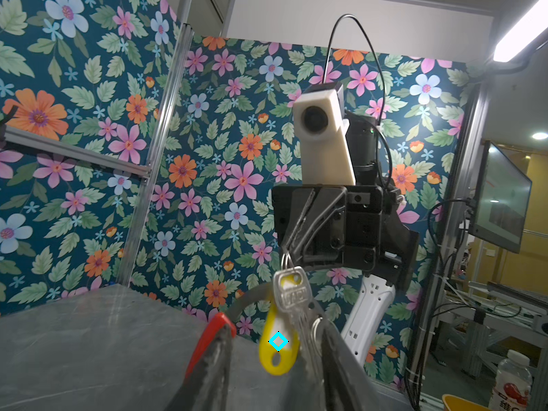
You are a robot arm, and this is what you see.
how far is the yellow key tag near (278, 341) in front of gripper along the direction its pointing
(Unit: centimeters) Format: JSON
{"value_cm": 2.1}
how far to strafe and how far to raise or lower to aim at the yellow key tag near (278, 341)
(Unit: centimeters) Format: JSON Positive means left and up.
{"left_cm": -0.1, "up_cm": -3.1}
